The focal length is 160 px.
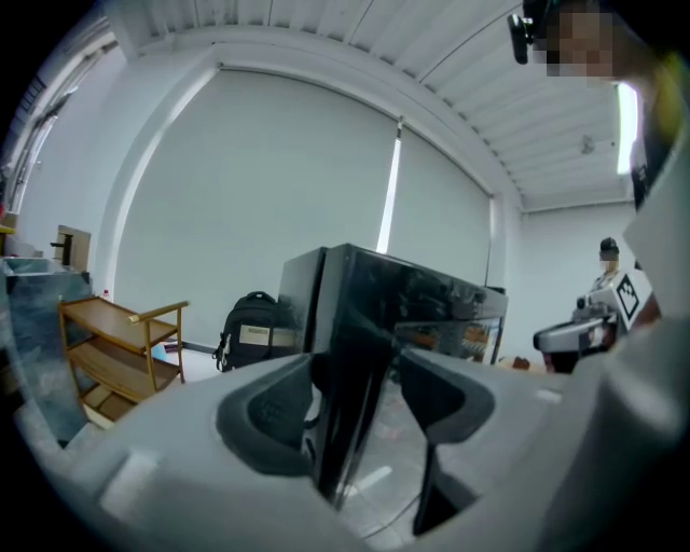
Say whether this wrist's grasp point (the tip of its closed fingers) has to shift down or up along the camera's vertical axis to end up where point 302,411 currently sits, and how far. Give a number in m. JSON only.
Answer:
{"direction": "down", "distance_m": 0.022}

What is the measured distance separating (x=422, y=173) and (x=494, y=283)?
1.76 m

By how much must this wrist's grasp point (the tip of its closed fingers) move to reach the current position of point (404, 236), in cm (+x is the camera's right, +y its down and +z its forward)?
(44.8, -37.0, 117.7)

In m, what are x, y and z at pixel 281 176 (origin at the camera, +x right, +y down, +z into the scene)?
(-0.442, -0.646, 0.924)

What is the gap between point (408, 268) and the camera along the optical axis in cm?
9.5

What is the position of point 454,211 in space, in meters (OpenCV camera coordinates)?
(1.145, -0.691, 1.537)

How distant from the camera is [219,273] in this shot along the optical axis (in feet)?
2.68

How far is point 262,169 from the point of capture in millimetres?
872

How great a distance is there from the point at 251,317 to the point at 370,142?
5.061ft

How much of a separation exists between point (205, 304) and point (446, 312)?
3.845 ft

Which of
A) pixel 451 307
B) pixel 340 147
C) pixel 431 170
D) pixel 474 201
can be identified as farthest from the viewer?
pixel 474 201

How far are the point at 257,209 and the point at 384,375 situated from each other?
1090 millimetres

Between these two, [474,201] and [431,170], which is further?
[474,201]

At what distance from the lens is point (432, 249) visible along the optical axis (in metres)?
1.42

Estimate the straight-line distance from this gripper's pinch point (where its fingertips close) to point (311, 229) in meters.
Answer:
1.01

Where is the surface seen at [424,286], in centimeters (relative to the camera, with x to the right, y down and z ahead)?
(4.8, 0.7, 10.0)

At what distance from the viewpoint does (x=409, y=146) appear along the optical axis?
50.90 inches

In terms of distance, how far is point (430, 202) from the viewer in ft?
4.58

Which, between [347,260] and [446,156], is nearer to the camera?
[347,260]

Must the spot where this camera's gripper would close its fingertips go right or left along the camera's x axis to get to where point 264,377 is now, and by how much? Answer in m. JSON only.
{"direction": "left", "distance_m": 0.043}

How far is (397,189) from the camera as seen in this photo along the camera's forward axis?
124.7cm

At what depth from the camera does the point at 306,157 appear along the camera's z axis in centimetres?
97.5

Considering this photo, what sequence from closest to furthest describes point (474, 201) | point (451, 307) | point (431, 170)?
point (451, 307)
point (431, 170)
point (474, 201)

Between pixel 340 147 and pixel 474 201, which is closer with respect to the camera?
pixel 340 147

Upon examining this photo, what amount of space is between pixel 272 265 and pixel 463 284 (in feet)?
3.28

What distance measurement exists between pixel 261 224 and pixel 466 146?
2292 millimetres

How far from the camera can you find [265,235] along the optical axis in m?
0.91
